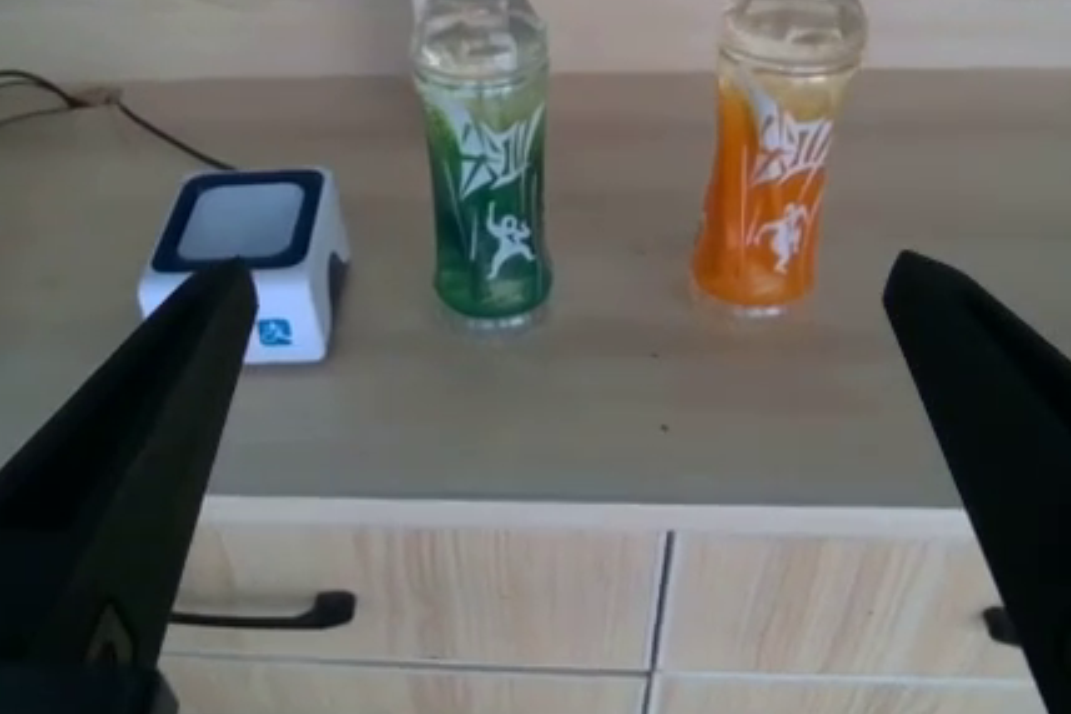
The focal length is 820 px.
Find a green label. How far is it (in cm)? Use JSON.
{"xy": [483, 116], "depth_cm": 36.3}
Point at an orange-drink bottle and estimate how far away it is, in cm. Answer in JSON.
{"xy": [795, 38], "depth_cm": 35.3}
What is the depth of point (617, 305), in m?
0.48
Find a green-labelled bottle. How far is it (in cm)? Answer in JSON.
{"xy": [478, 31], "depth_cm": 34.7}
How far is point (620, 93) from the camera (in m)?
0.71
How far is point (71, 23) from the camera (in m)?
0.75
